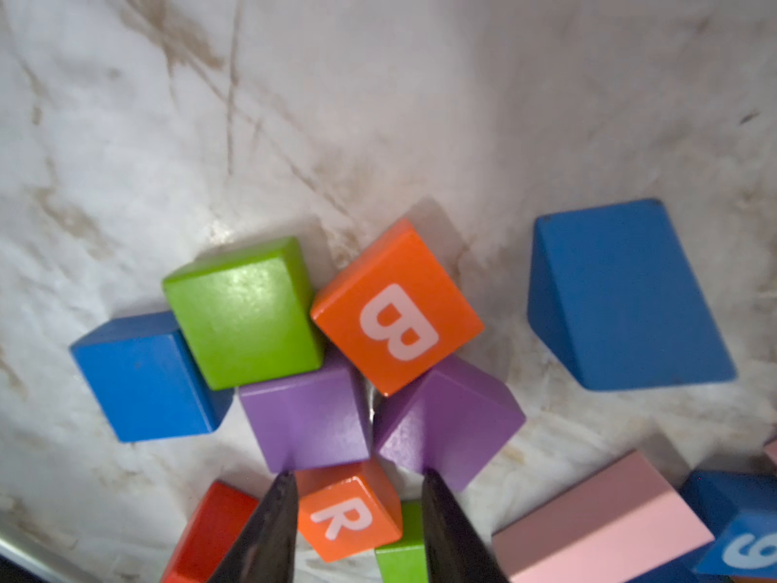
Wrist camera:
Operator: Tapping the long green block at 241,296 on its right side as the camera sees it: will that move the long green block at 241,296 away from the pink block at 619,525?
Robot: yes
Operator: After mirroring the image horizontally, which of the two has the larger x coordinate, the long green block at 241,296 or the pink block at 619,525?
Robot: the long green block
